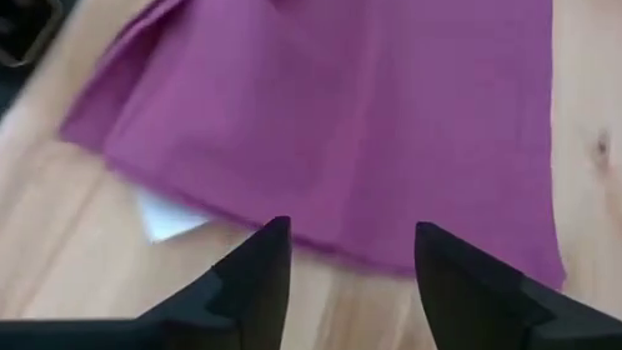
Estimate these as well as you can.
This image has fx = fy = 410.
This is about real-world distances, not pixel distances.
point 133,121 distance from point 309,174: 8.9 cm
distance from camera to point 309,174: 20.0 cm
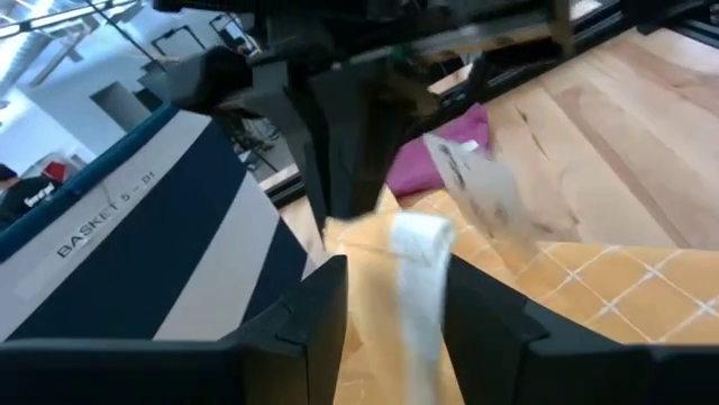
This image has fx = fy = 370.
point 582,224 distance from point 490,155: 16.6 cm
distance from camera to point 658,225: 26.4 cm
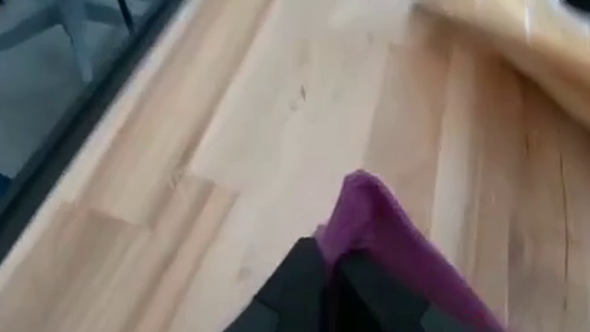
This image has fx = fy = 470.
point 393,288 distance from point 507,115: 26.5 cm
distance from camera to point 90,276: 19.6 cm
